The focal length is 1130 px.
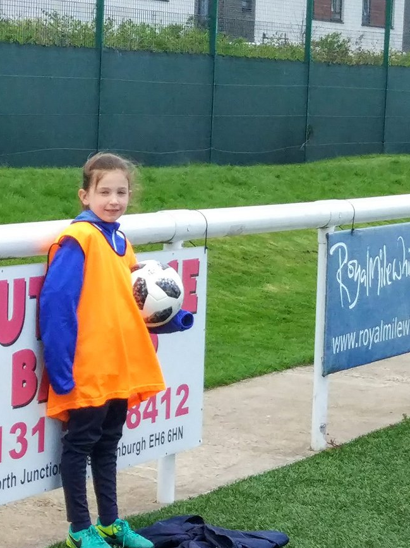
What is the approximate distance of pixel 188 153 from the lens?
16.3m

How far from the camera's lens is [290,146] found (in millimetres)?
17929

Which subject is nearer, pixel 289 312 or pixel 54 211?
pixel 289 312

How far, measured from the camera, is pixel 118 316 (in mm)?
3892

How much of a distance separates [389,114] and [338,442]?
14.8 metres

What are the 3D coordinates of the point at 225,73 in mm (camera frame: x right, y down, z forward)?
(294, -2928, 16587)

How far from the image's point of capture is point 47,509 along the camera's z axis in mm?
4636

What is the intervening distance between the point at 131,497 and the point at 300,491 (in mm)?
750

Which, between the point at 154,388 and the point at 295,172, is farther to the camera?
the point at 295,172

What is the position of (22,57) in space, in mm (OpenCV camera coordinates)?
(-2289, -2707, 14161)

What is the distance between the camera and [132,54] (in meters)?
15.4

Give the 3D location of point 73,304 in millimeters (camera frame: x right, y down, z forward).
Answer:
(-443, 104, 3788)

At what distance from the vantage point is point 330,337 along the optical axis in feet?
18.3

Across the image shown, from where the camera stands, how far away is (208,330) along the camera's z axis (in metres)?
8.56

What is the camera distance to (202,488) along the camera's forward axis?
5.05m

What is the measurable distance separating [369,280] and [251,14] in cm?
1238

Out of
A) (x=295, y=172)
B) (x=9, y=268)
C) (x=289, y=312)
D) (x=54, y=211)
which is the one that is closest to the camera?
(x=9, y=268)

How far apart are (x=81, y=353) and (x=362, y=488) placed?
179 cm

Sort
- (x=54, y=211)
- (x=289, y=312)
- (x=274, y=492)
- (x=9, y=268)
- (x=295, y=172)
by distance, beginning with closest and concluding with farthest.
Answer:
(x=9, y=268) → (x=274, y=492) → (x=289, y=312) → (x=54, y=211) → (x=295, y=172)

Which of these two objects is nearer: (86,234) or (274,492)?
(86,234)

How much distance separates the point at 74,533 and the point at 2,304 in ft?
2.98

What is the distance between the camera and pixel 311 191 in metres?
14.9

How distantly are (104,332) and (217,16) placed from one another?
514 inches
